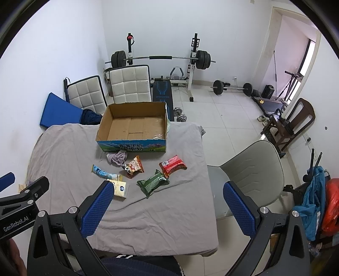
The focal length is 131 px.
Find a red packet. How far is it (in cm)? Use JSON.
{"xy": [172, 164], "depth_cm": 57.8}
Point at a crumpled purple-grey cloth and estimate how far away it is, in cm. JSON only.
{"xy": [117, 157], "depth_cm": 57.1}
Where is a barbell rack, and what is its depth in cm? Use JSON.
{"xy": [160, 58], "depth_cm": 158.2}
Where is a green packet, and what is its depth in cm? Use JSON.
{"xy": [153, 183], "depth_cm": 52.6}
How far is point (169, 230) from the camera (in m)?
0.417
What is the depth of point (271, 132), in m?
1.737
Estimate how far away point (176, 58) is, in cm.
164.6
